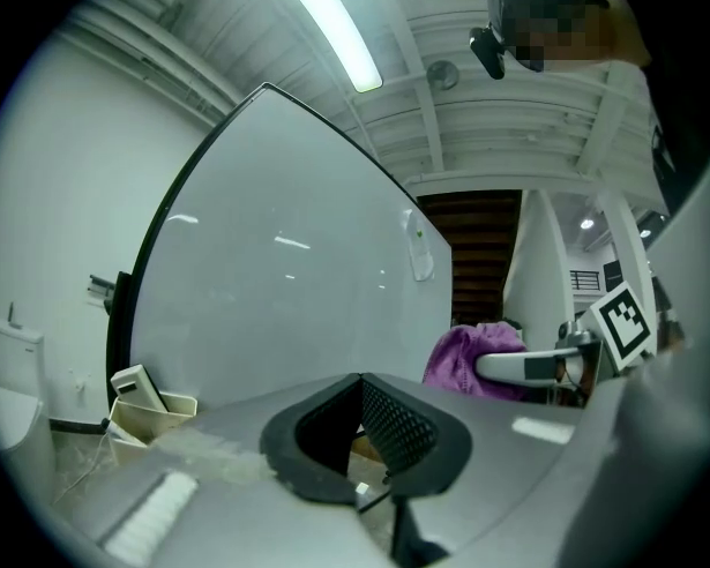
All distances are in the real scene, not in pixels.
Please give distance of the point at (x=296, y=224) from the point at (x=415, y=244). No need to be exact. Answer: 0.51 meters
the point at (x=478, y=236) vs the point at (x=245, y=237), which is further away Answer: the point at (x=478, y=236)
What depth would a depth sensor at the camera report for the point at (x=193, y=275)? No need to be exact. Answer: 0.23 meters
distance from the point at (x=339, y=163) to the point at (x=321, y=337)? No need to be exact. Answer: 0.49 meters
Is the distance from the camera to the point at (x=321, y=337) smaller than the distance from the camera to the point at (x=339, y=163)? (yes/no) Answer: yes
